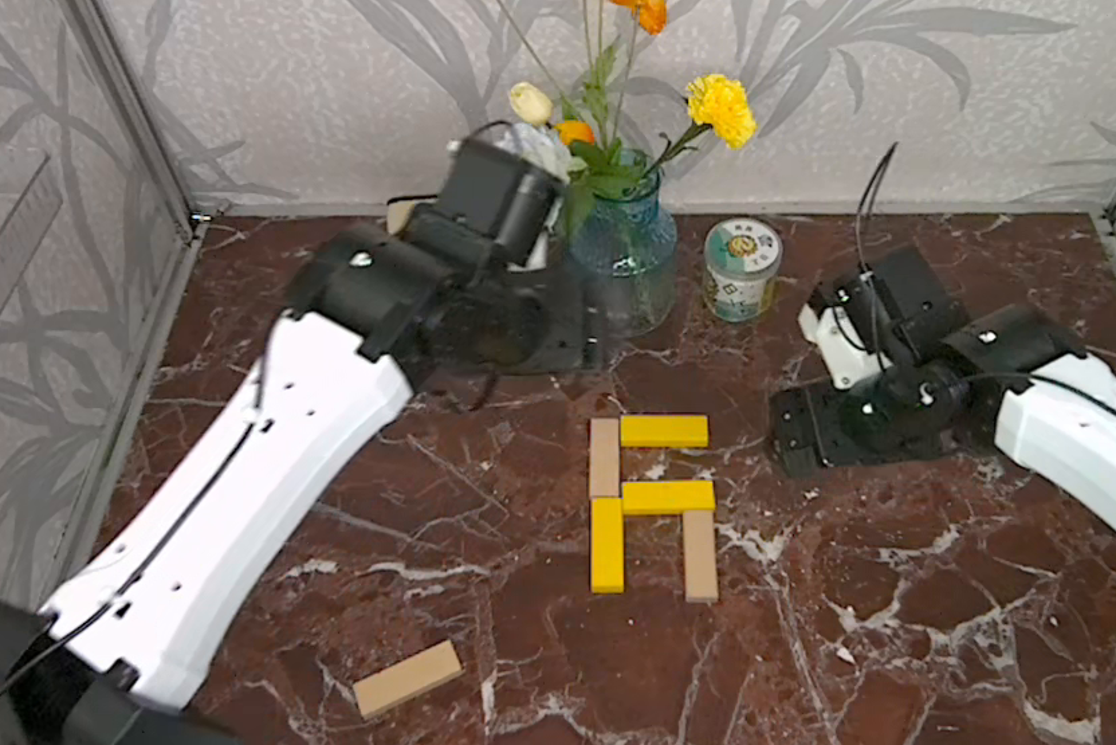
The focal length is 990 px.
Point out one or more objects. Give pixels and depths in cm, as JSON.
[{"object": "yellow block", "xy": [643, 495], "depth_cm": 97.7}, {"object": "yellow block near vase", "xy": [633, 432], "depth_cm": 103.2}, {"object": "small green-lidded can", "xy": [742, 254], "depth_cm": 107.9}]
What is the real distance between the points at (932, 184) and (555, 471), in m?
0.625
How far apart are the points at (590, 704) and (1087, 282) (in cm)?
75.6
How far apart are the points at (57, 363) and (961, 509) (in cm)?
92.9
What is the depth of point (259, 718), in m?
0.853
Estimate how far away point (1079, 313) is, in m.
1.141
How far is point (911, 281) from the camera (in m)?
0.661
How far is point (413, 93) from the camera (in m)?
1.139
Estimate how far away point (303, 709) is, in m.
0.853
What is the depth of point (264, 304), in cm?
115.2
